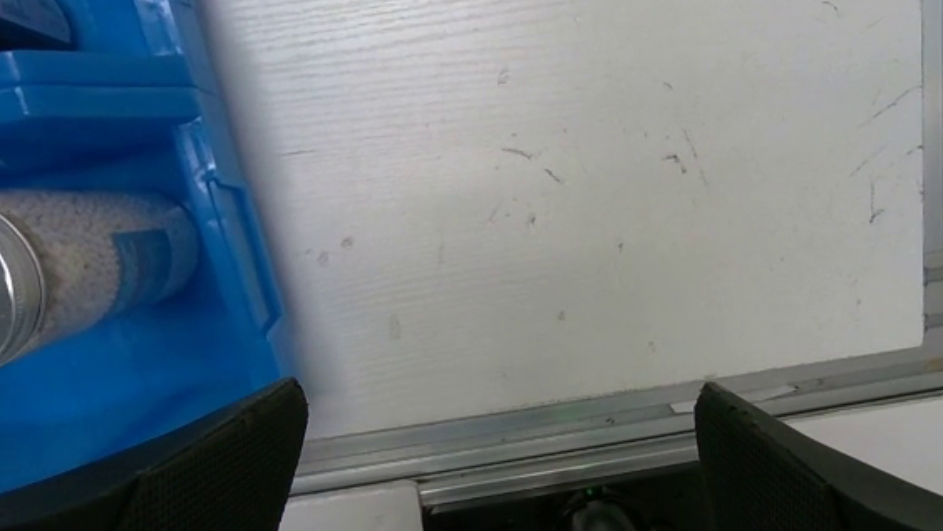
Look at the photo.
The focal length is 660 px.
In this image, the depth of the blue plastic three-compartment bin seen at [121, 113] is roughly 25 cm.
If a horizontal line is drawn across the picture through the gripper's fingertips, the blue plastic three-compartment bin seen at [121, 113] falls above it.
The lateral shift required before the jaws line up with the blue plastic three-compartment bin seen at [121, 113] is 15 cm to the left.
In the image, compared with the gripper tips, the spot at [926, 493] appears lower.
